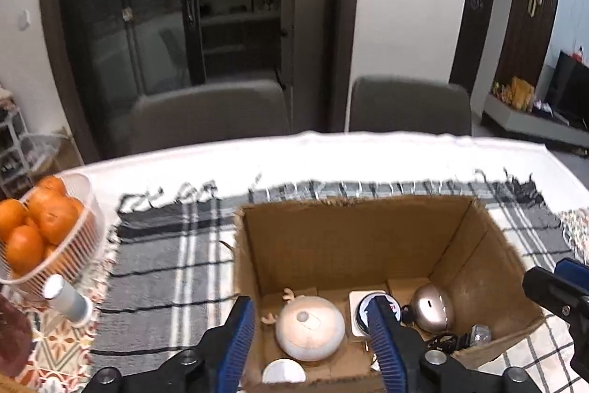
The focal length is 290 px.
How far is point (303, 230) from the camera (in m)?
0.26
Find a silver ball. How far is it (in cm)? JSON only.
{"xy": [432, 315], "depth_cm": 29.1}
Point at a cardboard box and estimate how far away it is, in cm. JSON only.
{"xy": [361, 235], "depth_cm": 27.8}
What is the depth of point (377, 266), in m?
0.32
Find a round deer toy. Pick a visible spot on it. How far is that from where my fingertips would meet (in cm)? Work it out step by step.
Where the fingertips would meet: at (310, 305), depth ≈ 13.1 cm
Round deer toy: at (310, 329), depth ≈ 26.7 cm
Forward = object depth − fingertip depth = 26.7 − 13.1 = 13.6 cm
Right of the fingertips ≈ 0.0 cm
Down from the fingertips ≈ 6.1 cm
Total distance = √(forward² + right² + down²) = √(13.6² + 0.0² + 6.1²) = 14.9 cm
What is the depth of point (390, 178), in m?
0.51
